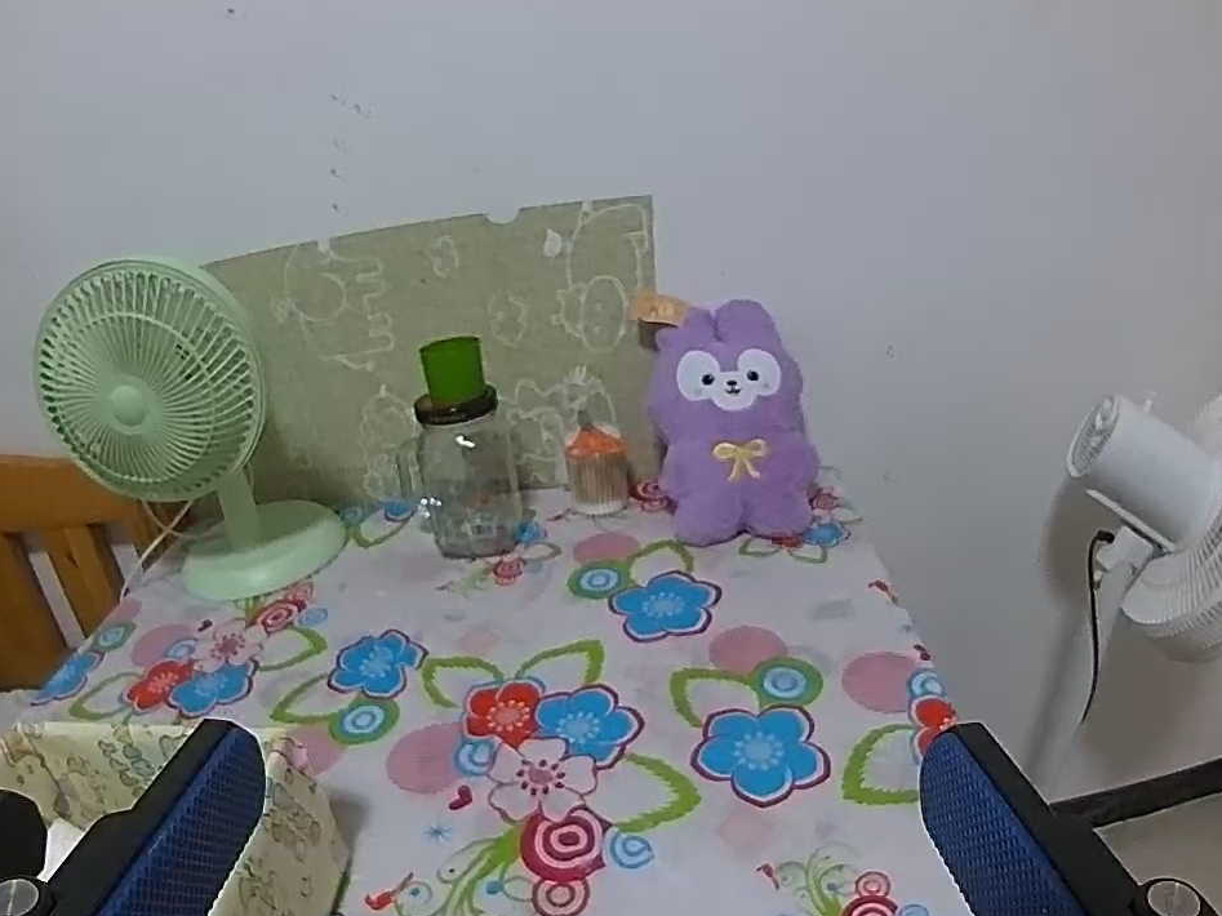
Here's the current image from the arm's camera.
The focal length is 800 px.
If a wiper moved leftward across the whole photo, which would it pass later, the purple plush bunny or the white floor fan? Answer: the purple plush bunny
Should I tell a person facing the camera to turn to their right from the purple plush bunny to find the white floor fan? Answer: no
